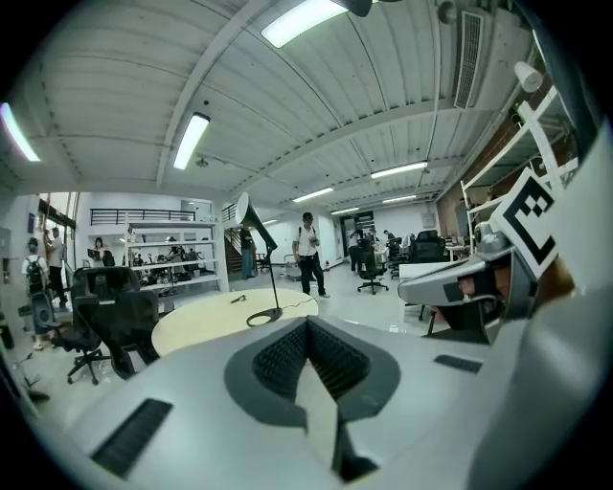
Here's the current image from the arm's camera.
How far is the surface at (391,275) to the surface at (420,314)? Measure in centimeters. Format: JSON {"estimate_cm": 254}
How far is the surface at (221,249) from me, looking through this camera? Measure in centimeters. Format: JSON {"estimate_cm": 348}
Tell me how much more distant the surface at (375,127) is than the surface at (242,201). Measure in centimeters. Format: JSON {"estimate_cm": 105}
Let me know the depth of the surface at (391,275). Measure in centimeters. Format: JSON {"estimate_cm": 411}
Do you think the surface at (420,314) or the surface at (411,217) is closer to the camera? Format: JSON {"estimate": "surface at (420,314)"}
Checking: how far is the surface at (394,185) from my camera right now? Measure in centimeters. Format: JSON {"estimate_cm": 469}
